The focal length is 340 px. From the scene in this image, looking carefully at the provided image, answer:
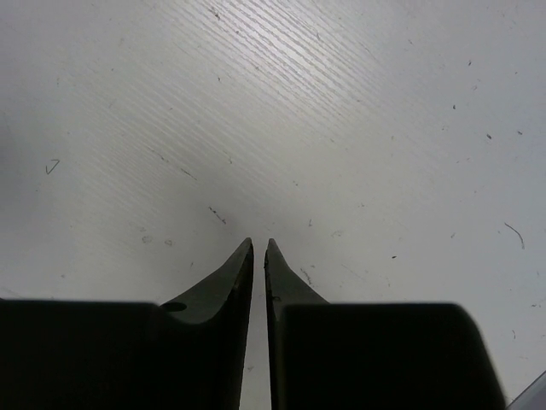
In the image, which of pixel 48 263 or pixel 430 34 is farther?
pixel 48 263

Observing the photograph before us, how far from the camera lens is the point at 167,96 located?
8.22 inches

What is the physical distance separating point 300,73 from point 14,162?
19.3 centimetres

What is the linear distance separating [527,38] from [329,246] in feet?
0.610

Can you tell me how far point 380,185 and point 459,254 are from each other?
86 millimetres

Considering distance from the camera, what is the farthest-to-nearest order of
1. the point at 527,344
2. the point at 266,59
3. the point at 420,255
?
the point at 527,344
the point at 420,255
the point at 266,59

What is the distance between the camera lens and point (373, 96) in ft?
0.711

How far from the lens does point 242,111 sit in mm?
214

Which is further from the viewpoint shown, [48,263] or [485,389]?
[48,263]

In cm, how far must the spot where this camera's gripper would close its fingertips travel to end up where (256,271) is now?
10.1

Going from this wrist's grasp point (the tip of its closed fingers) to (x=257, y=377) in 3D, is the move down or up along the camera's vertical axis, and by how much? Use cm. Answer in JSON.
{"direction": "down", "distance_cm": 12.0}

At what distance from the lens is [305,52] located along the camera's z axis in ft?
0.679

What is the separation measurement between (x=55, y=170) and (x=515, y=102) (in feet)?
1.019

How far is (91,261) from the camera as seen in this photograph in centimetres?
23.5

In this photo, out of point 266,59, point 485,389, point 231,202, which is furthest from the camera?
point 231,202

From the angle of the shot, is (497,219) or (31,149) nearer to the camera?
(31,149)

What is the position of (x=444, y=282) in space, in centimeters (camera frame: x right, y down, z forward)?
(13.4, 5.6, 25.8)

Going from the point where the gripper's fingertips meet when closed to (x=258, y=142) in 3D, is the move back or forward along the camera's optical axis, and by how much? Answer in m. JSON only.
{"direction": "forward", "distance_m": 0.071}

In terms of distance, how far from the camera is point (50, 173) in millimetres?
217

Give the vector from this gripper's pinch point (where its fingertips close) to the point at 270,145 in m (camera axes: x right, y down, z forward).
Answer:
(0.004, -0.059, 0.072)

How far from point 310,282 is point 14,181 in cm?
21.3

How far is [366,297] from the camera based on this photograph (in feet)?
0.844

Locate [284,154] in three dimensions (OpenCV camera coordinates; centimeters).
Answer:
(0.7, -3.7, 22.3)

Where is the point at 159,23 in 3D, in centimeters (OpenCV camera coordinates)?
(-6.8, -11.1, 19.8)

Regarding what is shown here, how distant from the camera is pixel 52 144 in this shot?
0.696 feet

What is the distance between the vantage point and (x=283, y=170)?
0.226 metres

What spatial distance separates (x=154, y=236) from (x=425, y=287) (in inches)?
8.14
